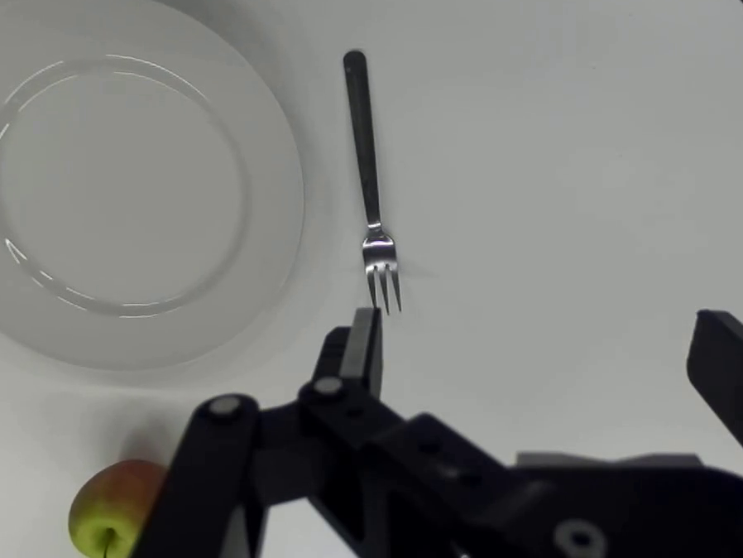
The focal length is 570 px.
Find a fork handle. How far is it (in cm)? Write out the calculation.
Location: (354, 62)
Edges: (353, 51), (375, 226)
Apparent size = √((375 − 353)² + (226 − 51)²) = 176 px
Physical size ≈ 12.3 cm
Distance = focal length × physical size / apparent size = 570 × 12.3 / 176 = 39.8 cm
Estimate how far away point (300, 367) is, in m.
0.441
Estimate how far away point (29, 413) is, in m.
0.432
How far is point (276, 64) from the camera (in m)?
0.393
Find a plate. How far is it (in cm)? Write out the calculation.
Location: (104, 170)
Edges: (24, 343), (188, 17)
Apparent size = √((188 − 24)² + (343 − 17)²) = 365 px
Physical size ≈ 25.6 cm
Distance = focal length × physical size / apparent size = 570 × 25.6 / 365 = 40.0 cm
